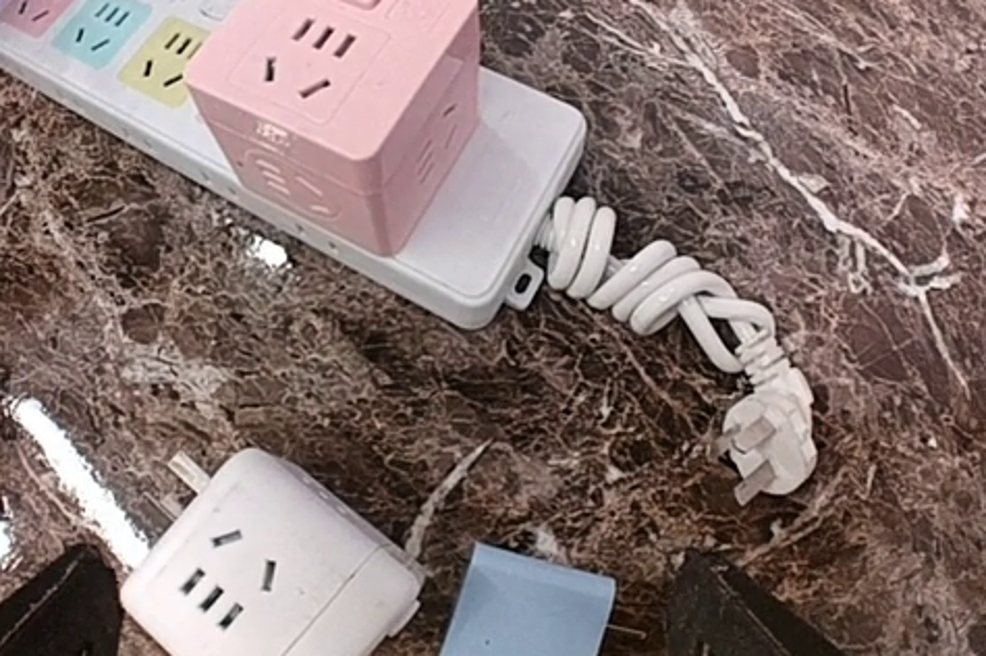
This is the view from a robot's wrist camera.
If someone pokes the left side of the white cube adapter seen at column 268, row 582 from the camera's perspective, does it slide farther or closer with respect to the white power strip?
Closer

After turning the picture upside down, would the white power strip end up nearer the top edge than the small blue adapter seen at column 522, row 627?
No

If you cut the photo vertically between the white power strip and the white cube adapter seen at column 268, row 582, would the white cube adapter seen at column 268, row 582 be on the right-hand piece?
No

